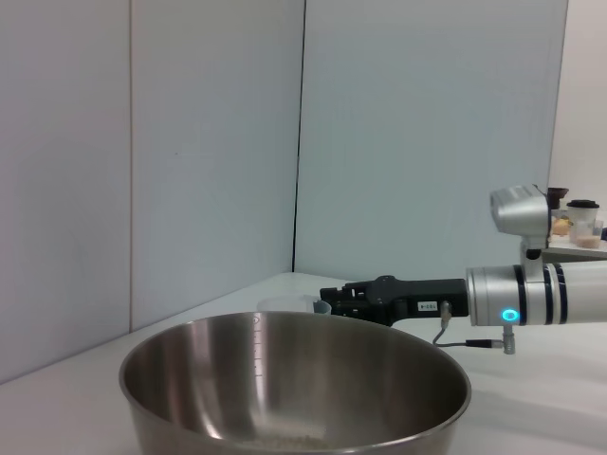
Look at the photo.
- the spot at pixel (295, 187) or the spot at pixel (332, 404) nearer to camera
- the spot at pixel (332, 404)
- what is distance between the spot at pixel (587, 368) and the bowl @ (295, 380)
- 35.6 centimetres
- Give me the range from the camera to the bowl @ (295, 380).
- 48.1 centimetres
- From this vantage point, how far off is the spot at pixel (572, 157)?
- 271.5 centimetres
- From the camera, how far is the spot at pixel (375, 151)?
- 98.2 centimetres
